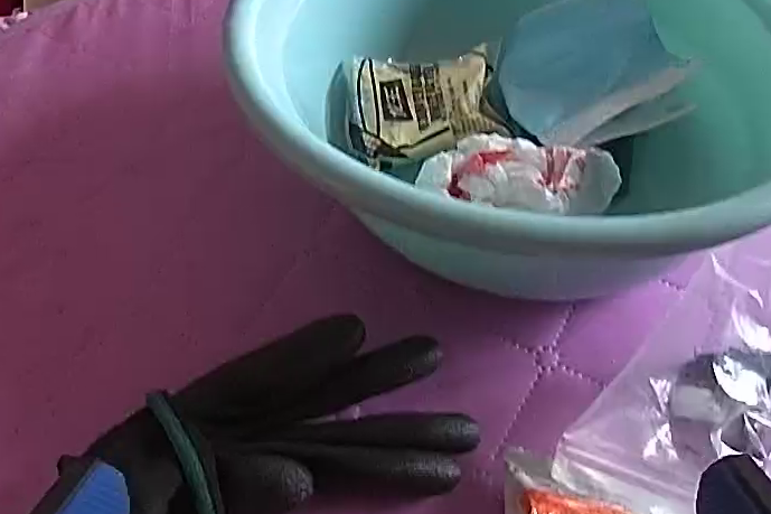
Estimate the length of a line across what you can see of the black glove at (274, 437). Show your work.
Real size: about 5.6 cm
Edge pixels: (250, 352), (294, 506)
Apparent size = sqrt((294 - 250)^2 + (506 - 352)^2) = 160 px
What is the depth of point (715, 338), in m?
0.228
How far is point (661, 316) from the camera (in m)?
0.285
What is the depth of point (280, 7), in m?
0.289
